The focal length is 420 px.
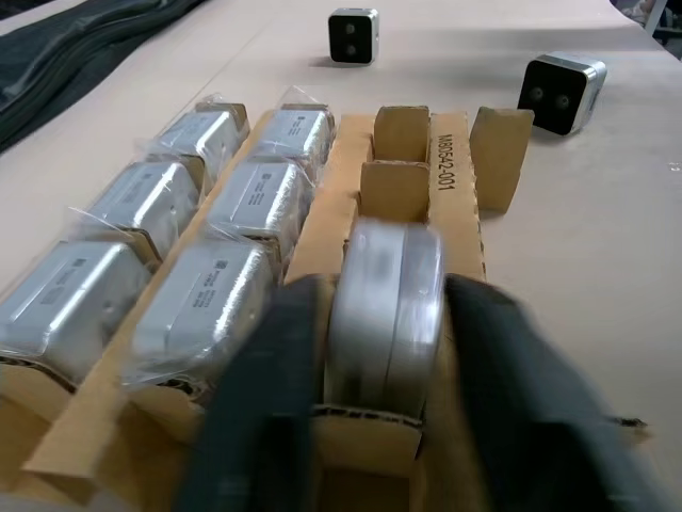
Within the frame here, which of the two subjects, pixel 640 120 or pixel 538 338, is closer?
pixel 538 338

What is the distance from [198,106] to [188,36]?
0.32 metres

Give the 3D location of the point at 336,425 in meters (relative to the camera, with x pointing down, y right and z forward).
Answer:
(0.035, -0.001, 0.087)

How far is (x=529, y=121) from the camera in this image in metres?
0.18

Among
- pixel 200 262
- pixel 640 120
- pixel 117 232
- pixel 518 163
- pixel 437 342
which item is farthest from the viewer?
pixel 640 120

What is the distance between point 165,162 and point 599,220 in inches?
7.55

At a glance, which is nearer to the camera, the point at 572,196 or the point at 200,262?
the point at 200,262

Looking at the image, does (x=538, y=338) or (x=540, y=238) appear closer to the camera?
(x=538, y=338)

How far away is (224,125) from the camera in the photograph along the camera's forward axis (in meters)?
0.19

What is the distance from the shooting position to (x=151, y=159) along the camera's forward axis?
0.528 ft

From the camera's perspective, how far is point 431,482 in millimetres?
84

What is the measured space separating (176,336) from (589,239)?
0.17 m

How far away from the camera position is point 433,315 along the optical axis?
0.290ft

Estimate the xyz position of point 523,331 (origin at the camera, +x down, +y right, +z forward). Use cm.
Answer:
(1.3, 3.0, 7.0)

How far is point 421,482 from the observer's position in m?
0.09

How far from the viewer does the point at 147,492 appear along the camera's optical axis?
0.332 feet

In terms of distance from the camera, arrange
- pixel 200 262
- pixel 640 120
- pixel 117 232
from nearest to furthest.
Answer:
pixel 200 262 < pixel 117 232 < pixel 640 120

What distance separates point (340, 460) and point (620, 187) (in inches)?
7.95

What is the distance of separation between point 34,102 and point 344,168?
0.28 m

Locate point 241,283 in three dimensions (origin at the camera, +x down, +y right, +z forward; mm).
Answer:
(7, -26, 109)

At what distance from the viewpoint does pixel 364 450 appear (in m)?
0.09

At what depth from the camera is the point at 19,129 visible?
0.964 feet
